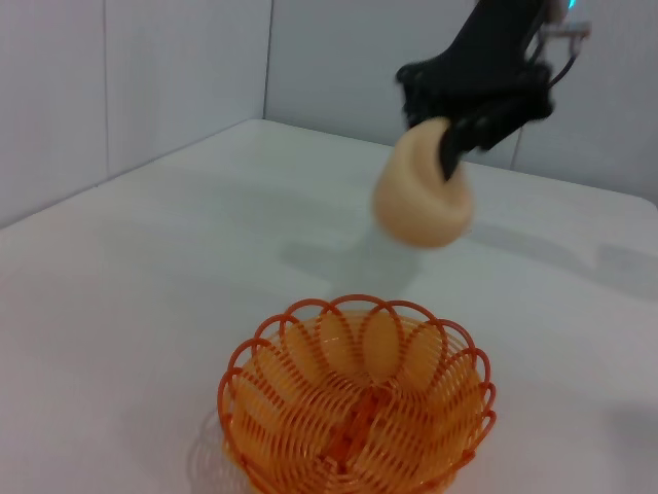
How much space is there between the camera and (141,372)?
1.346 ft

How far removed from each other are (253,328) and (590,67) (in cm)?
62.8

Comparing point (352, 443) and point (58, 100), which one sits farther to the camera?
point (58, 100)

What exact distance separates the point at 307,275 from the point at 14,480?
0.935 feet

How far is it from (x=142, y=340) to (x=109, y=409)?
0.229 feet

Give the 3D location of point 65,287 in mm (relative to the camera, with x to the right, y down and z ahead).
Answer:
(-197, 29, 485)

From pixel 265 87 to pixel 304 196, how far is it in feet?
1.061

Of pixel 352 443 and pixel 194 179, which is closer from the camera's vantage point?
pixel 352 443

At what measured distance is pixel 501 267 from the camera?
2.037 feet

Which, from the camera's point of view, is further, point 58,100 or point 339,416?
point 58,100

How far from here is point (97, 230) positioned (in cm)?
57.5

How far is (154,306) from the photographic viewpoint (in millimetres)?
478

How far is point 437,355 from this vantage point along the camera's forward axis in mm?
419

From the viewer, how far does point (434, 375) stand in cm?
41.2

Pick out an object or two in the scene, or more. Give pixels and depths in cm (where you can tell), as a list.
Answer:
- pastry (422, 189)
- basket (359, 404): 40.1 cm

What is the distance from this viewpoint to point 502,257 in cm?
64.1

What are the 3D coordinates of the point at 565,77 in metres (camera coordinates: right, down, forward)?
(0.329, -0.233, 0.854)

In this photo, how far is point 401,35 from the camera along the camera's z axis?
88.7 centimetres
